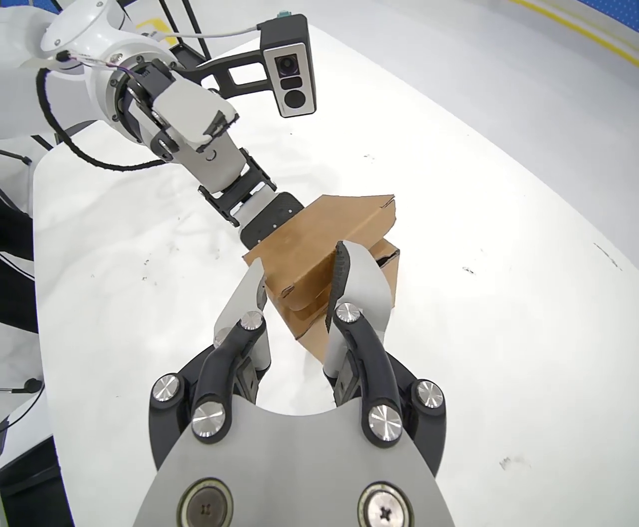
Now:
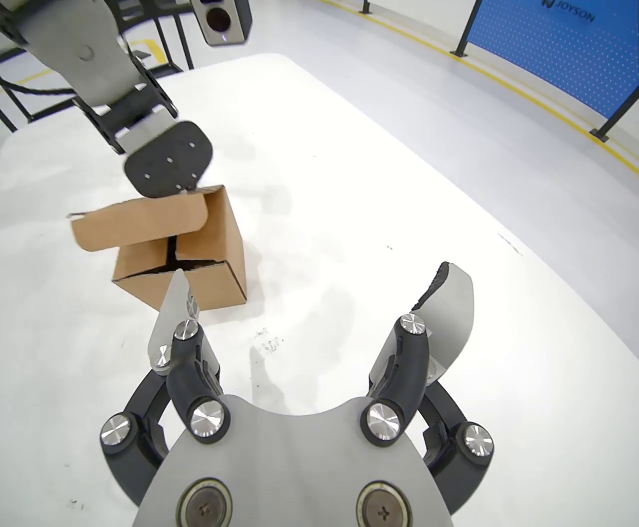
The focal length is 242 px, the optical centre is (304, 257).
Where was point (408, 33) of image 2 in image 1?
out of view
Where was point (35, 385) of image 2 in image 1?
[119, 437]
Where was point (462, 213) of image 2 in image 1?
[549, 219]
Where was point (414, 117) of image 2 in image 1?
[452, 66]
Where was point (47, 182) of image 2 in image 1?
[90, 214]
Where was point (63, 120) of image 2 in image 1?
[91, 138]
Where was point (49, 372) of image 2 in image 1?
[131, 424]
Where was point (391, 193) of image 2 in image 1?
[461, 198]
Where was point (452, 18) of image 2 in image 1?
out of view
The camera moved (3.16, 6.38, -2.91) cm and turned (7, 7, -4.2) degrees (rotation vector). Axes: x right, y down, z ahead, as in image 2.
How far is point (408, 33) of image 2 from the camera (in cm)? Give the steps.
Match in image 1: out of view, so can't triangulate
Depth ≈ 239.2 cm
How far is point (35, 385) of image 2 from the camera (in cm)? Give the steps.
Match in image 1: (119, 437)
Lens distortion: too large to triangulate
Depth ≈ 20.2 cm
